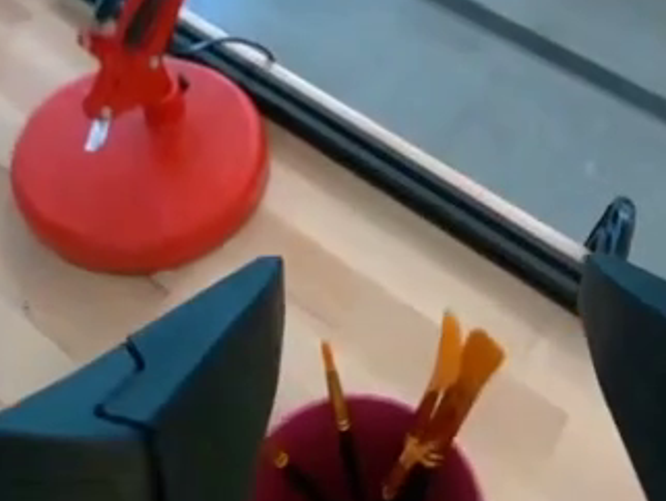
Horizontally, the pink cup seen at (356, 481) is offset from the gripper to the left.
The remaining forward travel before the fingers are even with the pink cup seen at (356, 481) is 7 cm.
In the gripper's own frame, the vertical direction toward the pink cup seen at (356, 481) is down.
